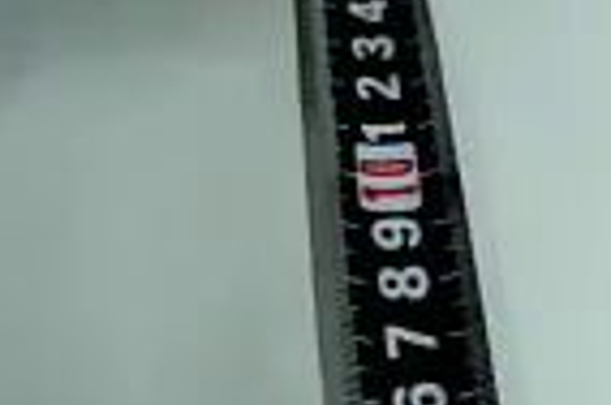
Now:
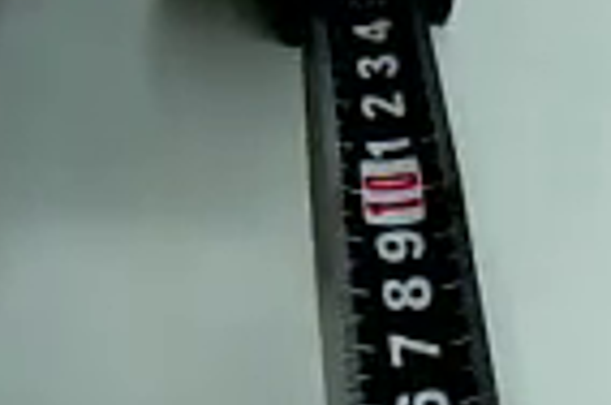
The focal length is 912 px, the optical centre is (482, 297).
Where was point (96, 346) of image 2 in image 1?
[98, 187]
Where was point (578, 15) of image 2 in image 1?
out of view
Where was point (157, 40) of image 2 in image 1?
out of view
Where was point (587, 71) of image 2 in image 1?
out of view
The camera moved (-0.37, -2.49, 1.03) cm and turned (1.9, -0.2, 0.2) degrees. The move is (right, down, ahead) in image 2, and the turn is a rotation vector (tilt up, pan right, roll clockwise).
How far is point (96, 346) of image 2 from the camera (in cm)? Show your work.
In image 1: (98, 187)
Lens distortion: too large to triangulate
Depth by eye ≈ 15.9 cm
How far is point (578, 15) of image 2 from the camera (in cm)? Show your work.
In image 1: out of view, so can't triangulate
Depth by eye ≈ 18.8 cm
